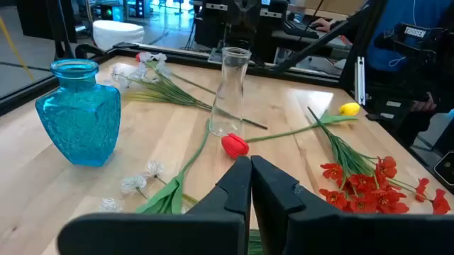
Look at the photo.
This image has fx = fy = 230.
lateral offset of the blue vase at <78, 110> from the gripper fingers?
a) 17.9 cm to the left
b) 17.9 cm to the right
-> a)
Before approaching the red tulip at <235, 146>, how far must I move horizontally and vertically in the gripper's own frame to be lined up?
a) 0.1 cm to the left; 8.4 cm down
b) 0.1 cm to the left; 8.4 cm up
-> a)
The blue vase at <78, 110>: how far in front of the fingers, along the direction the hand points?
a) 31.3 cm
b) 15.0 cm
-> b)
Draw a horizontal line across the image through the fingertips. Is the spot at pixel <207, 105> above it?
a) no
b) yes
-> b)
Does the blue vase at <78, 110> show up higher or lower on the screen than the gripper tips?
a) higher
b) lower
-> a)
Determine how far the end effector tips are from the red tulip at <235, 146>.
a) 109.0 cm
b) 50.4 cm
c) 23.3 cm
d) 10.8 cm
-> c)
